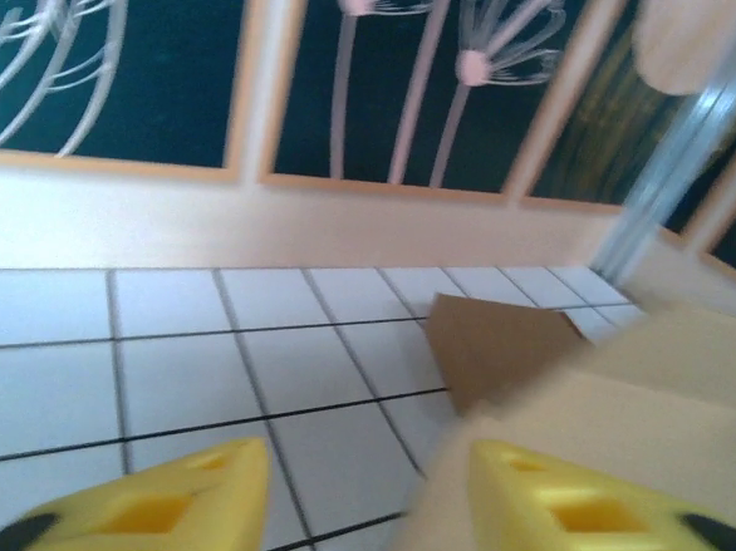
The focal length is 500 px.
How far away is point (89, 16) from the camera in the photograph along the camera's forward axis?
0.352 m

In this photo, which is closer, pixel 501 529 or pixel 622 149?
pixel 501 529

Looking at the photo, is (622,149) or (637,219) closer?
(622,149)

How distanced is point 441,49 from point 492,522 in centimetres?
48.8

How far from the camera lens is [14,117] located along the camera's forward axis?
0.367 meters

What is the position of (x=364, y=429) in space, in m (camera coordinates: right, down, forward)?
(-0.003, 0.124, 0.396)

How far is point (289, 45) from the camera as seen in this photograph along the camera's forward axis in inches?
16.59

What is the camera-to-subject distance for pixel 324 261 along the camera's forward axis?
1.886 feet

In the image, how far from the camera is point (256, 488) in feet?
0.265

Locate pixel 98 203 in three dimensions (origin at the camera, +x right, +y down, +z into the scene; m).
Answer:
(-0.236, -0.063, 0.429)

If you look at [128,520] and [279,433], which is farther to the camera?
[279,433]

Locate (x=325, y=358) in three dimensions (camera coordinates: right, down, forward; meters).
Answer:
(-0.039, 0.076, 0.453)

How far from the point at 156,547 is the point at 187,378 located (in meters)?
0.354

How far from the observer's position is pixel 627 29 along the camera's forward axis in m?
0.566

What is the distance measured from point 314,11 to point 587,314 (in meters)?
0.509

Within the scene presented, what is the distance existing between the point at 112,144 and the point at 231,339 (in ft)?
0.628

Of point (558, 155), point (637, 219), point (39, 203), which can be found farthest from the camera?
point (637, 219)

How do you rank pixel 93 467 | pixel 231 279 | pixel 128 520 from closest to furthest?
pixel 128 520
pixel 93 467
pixel 231 279

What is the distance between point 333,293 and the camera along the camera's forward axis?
54.2 centimetres

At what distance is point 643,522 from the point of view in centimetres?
6.2

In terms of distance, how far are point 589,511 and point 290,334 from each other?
0.409m

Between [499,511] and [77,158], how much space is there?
1.441ft

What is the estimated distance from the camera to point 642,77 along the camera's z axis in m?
0.621
